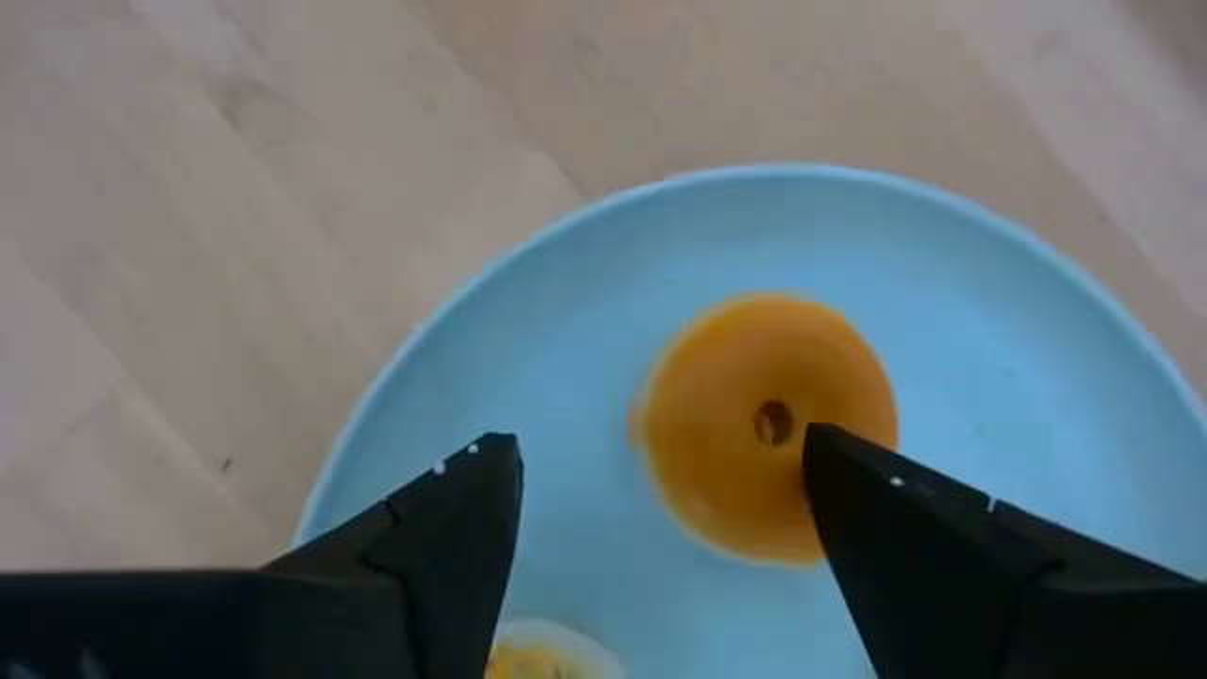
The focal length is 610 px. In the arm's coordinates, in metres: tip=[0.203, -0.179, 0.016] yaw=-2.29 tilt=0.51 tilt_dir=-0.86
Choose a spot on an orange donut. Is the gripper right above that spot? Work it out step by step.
Orange donut: pixel (766, 425)
Going straight down, the gripper lands at: (661, 451)
Error right in the picture ≈ 0.019 m
Error up in the picture ≈ 0.004 m
Picture right, in the arm's axes = (cos(yaw), sin(yaw)) = (cos(-2.29), sin(-2.29)) = (-0.659, -0.752)
Picture up, in the arm's axes = (-sin(yaw), cos(yaw)) = (0.752, -0.659)
Move = error right × picture right + error up × picture up = 0.019 × (-0.659, -0.752) + 0.004 × (0.752, -0.659) = (-0.010, -0.017) m
Target = tip + move = (0.203, -0.179) + (-0.010, -0.017) = (0.193, -0.196) m
Length of the move = √((-0.010)² + (-0.017)²) = 0.01972 m
Lined up (within 0.02 m)? 0.01972 < 0.02, so yes
